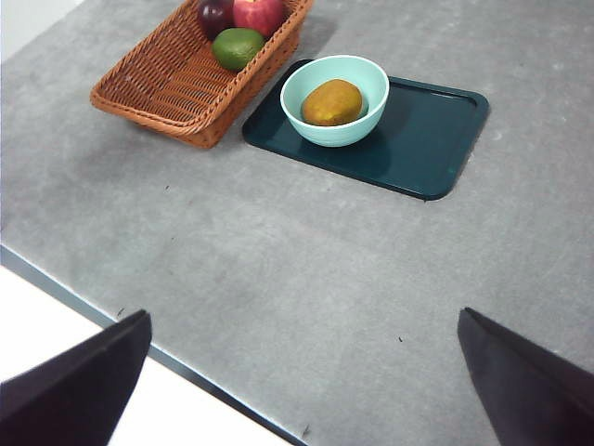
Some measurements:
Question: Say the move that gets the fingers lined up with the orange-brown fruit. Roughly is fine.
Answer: Right 0.03 metres, up 0.03 metres

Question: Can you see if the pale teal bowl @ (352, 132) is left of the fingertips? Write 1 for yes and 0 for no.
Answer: 0

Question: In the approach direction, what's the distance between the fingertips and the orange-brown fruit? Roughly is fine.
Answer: 0.38 metres

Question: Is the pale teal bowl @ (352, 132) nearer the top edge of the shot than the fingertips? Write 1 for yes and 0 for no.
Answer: 1

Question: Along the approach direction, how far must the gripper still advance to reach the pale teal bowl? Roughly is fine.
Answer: 0.35 metres

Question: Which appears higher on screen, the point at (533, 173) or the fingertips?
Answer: The point at (533, 173)

